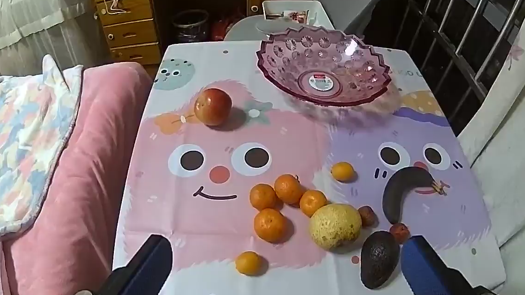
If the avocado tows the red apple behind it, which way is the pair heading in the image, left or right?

Right.

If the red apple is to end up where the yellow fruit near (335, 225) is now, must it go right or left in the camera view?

Right.

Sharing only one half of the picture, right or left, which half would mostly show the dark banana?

Right.

